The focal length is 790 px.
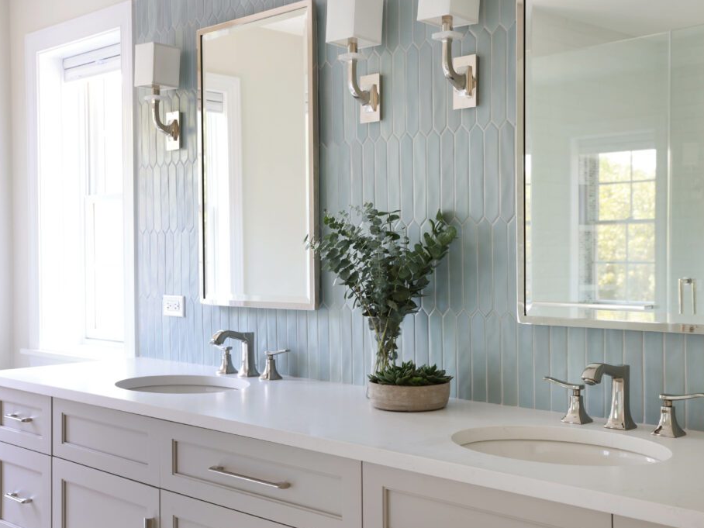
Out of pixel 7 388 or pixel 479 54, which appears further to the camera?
pixel 7 388

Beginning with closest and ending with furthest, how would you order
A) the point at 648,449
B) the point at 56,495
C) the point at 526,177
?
the point at 648,449 < the point at 526,177 < the point at 56,495

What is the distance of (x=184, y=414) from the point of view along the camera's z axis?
1.90m

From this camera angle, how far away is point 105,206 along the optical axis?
3.43 metres

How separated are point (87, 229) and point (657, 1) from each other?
2.59m

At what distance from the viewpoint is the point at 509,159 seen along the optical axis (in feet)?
6.24

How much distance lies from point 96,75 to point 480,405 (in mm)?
2250

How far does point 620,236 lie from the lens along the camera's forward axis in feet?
5.62

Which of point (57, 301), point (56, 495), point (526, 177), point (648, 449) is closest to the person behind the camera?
point (648, 449)

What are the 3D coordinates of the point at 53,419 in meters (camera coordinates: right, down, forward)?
(-0.88, 0.46, 2.31)

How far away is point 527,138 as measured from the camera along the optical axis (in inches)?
73.0

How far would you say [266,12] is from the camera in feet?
7.98

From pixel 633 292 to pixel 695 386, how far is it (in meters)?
0.23

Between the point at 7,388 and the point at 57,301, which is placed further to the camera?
the point at 57,301

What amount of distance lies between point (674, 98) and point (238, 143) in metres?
1.36

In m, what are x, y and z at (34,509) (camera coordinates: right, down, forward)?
(-0.97, 0.75, 2.39)

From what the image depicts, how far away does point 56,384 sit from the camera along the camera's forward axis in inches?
90.1

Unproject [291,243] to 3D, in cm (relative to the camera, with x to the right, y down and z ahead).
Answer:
(-18, -6, 238)

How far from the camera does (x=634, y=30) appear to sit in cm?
170

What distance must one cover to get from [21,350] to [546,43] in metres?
2.68

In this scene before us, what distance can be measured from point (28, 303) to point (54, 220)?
0.39m

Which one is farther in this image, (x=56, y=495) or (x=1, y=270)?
(x=1, y=270)

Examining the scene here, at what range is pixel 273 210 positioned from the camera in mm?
2420
